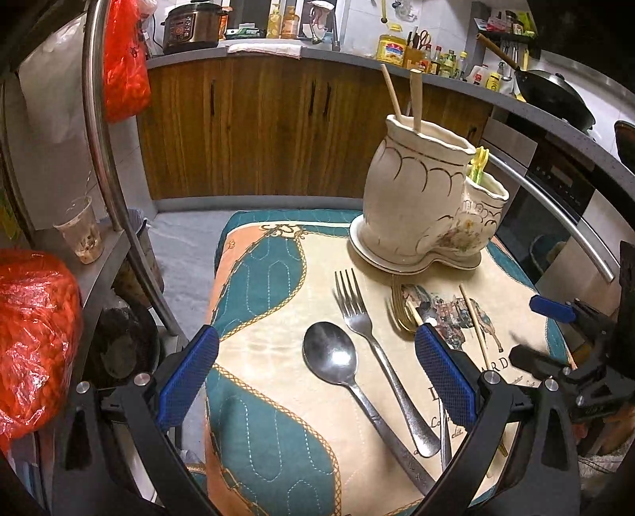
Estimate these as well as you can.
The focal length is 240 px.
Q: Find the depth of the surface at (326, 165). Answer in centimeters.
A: 105.9
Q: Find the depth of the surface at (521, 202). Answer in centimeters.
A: 43.5
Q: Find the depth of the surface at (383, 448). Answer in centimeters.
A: 12.9
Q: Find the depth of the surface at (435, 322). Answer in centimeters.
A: 21.3
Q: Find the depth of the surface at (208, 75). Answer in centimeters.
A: 67.5
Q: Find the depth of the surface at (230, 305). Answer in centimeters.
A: 20.0
